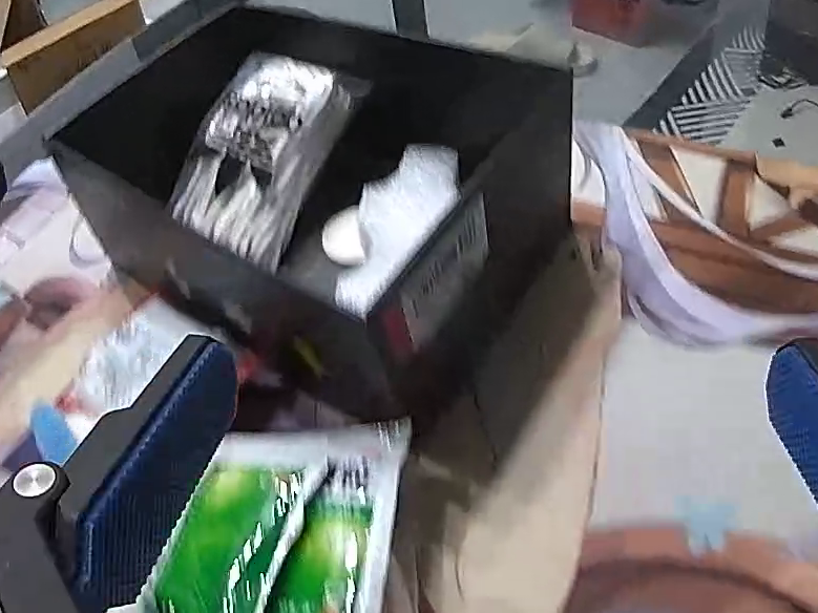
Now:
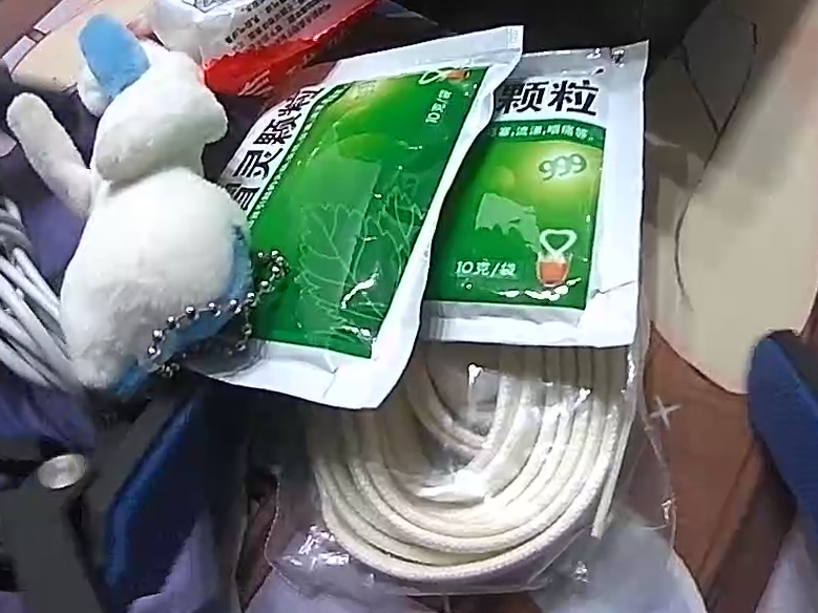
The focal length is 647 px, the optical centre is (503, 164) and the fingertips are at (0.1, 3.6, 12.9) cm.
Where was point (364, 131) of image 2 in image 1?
[225, 522]
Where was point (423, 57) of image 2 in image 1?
[257, 447]
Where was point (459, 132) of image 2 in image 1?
[276, 516]
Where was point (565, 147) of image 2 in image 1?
[348, 517]
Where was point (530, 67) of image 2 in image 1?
[330, 449]
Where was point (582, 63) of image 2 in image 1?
[362, 447]
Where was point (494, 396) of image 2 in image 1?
out of view
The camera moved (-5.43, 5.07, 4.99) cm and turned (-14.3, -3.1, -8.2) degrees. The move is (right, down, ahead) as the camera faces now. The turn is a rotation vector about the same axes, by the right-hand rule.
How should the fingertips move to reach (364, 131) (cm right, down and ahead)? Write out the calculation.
In image 1: (225, 522)
Lens distortion: too large to triangulate
Depth ≈ 11.8 cm
Right of the camera = (x − centre x) × depth / focal length = (364 − 503) × 11.8 / 647 = -2.5 cm
Down from the camera = (y − centre y) × depth / focal length = (131 − 164) × 11.8 / 647 = -0.6 cm
From the fingertips = (right, down, depth) − fingertips = (-2.5, -0.6, 11.8) − (0.1, 3.6, 12.9) = (-2.6, -4.2, -1.1) cm
Is that point where the fingertips would close? no
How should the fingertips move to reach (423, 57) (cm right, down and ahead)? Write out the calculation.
In image 1: (257, 447)
Lens distortion: too large to triangulate
Depth ≈ 13.4 cm
Right of the camera = (x − centre x) × depth / focal length = (423 − 503) × 13.4 / 647 = -1.7 cm
Down from the camera = (y − centre y) × depth / focal length = (57 − 164) × 13.4 / 647 = -2.2 cm
From the fingertips = (right, down, depth) − fingertips = (-1.7, -2.2, 13.4) − (0.1, 3.6, 12.9) = (-1.8, -5.8, 0.5) cm
Is that point where the fingertips would close? no
